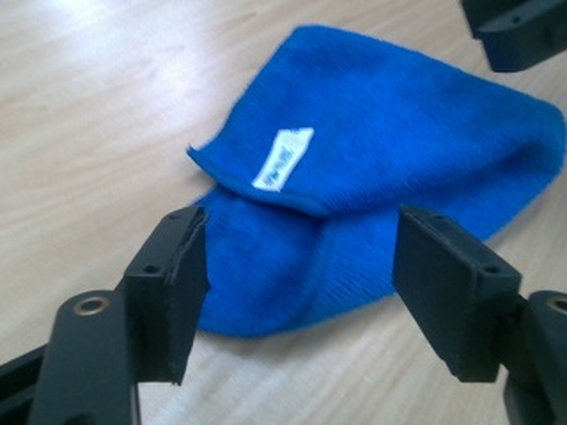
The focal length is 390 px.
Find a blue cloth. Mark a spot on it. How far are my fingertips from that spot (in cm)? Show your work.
Where the fingertips would meet: pixel (293, 237), depth ≈ 11.4 cm
Blue cloth: pixel (300, 261), depth ≈ 15.4 cm
Ahead = object depth − fingertip depth = 15.4 − 11.4 = 4.0 cm
Right of the fingertips ≈ 0.6 cm
Down from the fingertips ≈ 1.2 cm
Distance = √(ahead² + right² + down²) = √(4.0² + 0.6² + 1.2²) = 4.2 cm
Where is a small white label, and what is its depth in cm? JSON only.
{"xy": [293, 139], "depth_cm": 18.4}
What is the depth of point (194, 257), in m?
0.087
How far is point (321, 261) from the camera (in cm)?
14.7
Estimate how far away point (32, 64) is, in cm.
24.5
